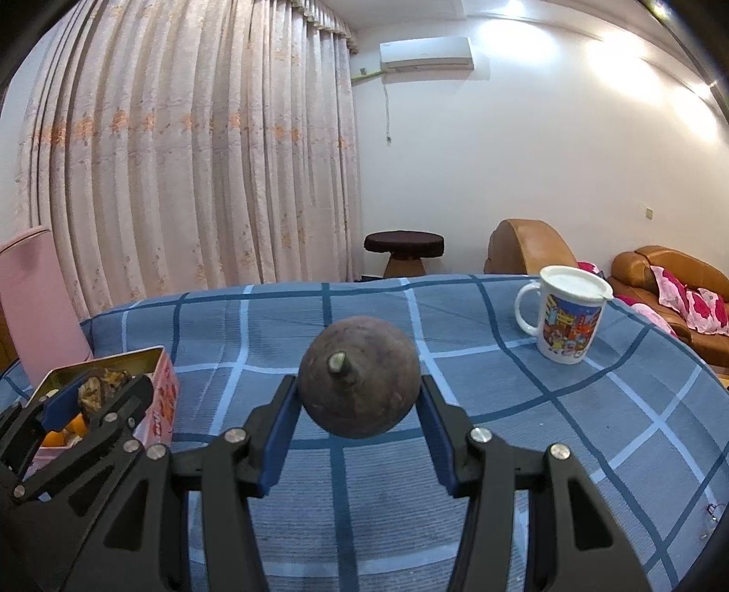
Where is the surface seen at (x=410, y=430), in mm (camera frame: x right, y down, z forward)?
(44, 96, 209)

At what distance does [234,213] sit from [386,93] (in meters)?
1.881

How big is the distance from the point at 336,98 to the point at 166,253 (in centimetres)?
181.5

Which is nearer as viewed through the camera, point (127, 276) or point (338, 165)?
point (127, 276)

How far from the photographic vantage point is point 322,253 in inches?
81.72

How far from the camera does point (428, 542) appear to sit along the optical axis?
0.119 meters

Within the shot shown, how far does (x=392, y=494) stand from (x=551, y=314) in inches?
9.94

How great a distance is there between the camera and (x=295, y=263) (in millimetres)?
1765

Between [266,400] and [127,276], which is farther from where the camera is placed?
[127,276]

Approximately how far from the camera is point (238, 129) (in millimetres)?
1056

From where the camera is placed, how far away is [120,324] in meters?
0.311

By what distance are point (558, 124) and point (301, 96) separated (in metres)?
2.099

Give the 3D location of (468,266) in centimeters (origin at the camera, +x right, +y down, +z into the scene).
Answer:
(101.9, -41.7, 237.1)

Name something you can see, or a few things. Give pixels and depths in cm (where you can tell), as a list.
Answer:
- dark round stool [403,251]: 196.0 cm
- blue checked cloth [456,328]: 33.0 cm
- wall air conditioner [426,53]
- white mug [567,314]: 24.0 cm

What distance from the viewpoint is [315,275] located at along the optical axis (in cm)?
203.7

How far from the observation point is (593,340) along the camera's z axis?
10.67 inches

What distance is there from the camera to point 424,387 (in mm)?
101

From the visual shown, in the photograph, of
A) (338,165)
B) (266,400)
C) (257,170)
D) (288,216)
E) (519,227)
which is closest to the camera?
(266,400)
